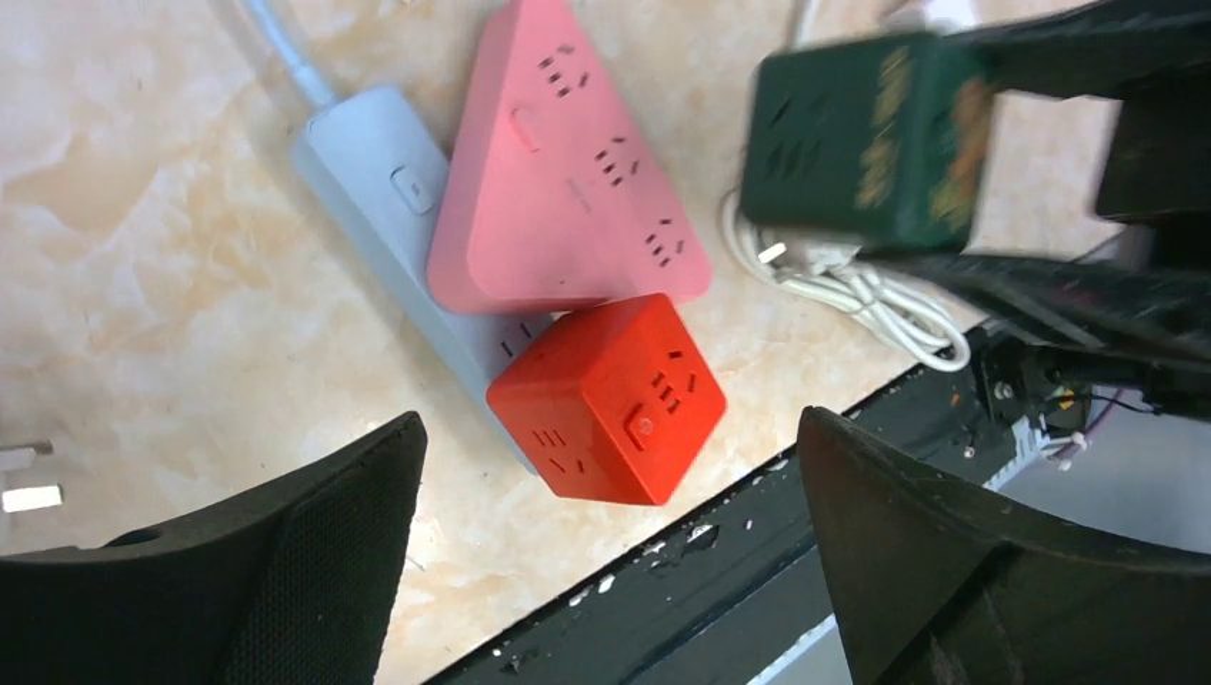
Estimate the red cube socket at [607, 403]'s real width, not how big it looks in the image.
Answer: roughly 0.078 meters
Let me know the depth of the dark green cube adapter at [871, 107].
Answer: roughly 0.163 meters
